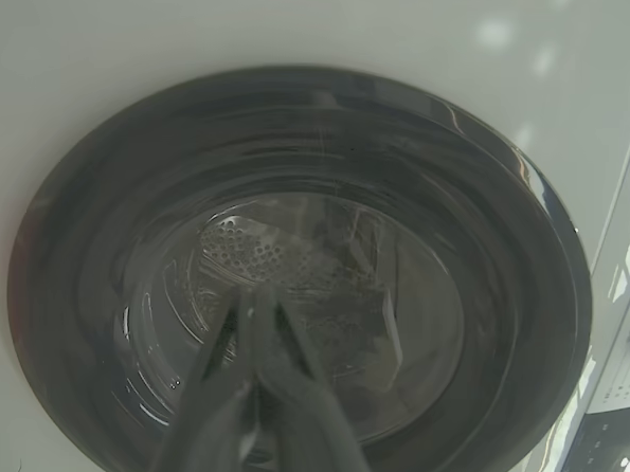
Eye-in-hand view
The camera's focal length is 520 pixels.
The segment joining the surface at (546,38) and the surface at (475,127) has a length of 73 mm.
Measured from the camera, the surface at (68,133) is 390 mm away.
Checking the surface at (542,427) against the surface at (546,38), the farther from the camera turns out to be the surface at (542,427).
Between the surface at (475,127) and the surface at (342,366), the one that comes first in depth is the surface at (475,127).
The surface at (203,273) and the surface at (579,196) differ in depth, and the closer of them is the surface at (579,196).
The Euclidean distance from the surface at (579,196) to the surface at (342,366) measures 262 mm.
